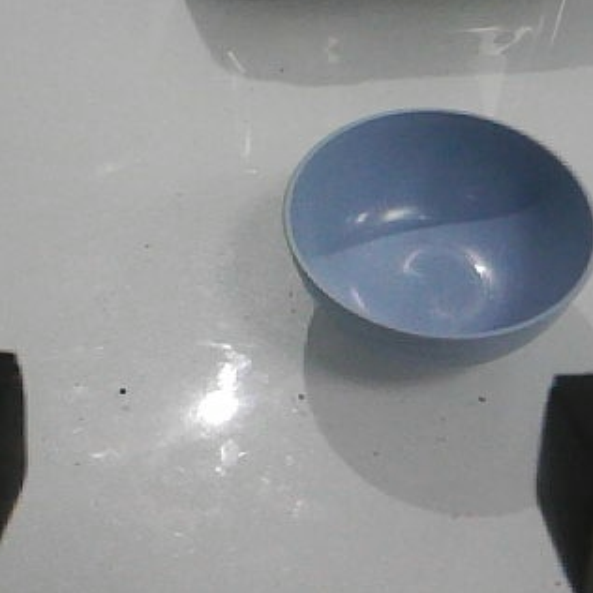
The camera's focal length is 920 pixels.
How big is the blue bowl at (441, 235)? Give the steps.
Actual span ≈ 13.2 cm
Edge pixels: (289, 183), (583, 281)
Span in pixels = √((583 - 289)² + (281 - 183)²) = 310 px
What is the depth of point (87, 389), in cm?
40.4
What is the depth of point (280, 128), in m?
0.52
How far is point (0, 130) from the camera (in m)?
0.52
